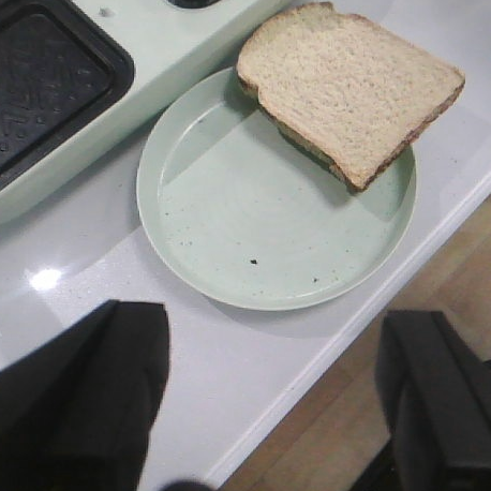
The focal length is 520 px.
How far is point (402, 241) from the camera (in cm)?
34.4
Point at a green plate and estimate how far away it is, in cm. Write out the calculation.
Location: (251, 223)
Opposite edges: (145, 149), (386, 257)
Span in pixels = √((386 − 145)² + (257 − 149)²) = 264 px
Physical span ≈ 17.6 cm
Depth = focal length × physical span ÷ span in pixels = 520 × 17.6 ÷ 264 = 34.7 cm
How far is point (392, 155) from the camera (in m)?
0.331
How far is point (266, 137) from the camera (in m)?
0.378
